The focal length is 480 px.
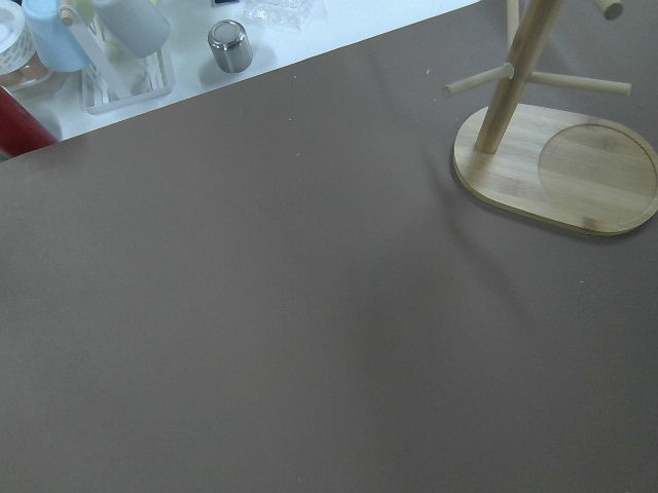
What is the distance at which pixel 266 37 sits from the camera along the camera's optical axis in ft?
2.431

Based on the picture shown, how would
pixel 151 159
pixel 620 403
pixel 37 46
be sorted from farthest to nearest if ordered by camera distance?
1. pixel 37 46
2. pixel 151 159
3. pixel 620 403

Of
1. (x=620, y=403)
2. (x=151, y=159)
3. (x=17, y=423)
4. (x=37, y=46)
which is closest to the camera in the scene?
(x=620, y=403)

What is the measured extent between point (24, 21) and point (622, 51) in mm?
781

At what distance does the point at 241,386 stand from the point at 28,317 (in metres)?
0.246

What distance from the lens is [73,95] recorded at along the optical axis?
725 millimetres

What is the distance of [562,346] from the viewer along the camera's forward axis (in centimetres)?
45.4

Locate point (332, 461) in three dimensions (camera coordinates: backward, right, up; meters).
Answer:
(-0.434, 0.003, -0.193)

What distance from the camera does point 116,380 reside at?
0.476 metres

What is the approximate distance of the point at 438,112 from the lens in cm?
55.6

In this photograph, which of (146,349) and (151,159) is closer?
(146,349)

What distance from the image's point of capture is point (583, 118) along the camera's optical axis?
52.8 centimetres

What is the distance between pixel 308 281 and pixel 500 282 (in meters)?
0.193

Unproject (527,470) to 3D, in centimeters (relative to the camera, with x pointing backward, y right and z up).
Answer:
(-41.9, 17.4, -19.5)

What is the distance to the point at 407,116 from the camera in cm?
55.7

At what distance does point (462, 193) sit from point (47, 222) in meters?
0.467

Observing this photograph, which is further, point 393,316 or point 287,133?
point 287,133

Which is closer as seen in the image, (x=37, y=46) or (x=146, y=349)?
(x=146, y=349)

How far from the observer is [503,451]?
42.6 centimetres

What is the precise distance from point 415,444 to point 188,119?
0.443m

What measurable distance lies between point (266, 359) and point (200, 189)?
210mm

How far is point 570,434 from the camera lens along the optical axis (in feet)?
1.399

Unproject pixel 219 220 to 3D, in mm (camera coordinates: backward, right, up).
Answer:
(-529, -122, 32)
